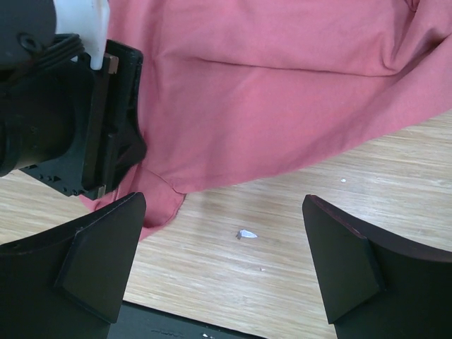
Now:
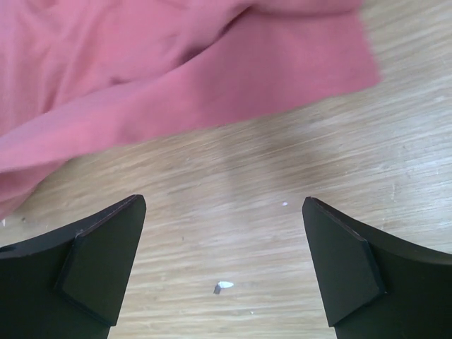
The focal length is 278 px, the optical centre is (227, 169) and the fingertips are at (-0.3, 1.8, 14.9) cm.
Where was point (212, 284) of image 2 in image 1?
[235, 229]
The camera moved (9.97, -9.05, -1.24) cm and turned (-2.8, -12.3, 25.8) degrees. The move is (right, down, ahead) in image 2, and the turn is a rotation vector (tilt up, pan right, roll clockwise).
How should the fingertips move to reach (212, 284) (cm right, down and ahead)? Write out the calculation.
In image 1: (235, 229)
Lens distortion: small
With the camera's turn undone = (235, 229) rotated by (2.8, 12.3, -25.8) degrees = (317, 194)
Disparity in x = 317 − 212 = 105 px
Pixels from centre = 317 − 227 = 90 px
Depth = (focal length × move right − pixels from centre × move ahead) / disparity = (278 × 9.97 − 90 × (-1.24)) / 105 = (2771.66 − (-111.6)) / 105 = 2883.26 / 105 = 27.5 cm
Right of the camera = (x − centre x) × depth / focal length = (212 − 227) × 27.5 / 278 = -1.5 cm
Down from the camera = (y − centre y) × depth / focal length = (284 − 169) × 27.5 / 278 = 11.4 cm
From the fingertips = (right, down, depth) − fingertips = (-1.5, 11.4, 27.5) − (-0.3, 1.8, 14.9) = (-1.2, 9.6, 12.6) cm
Would closing now pinch that exact spot? no
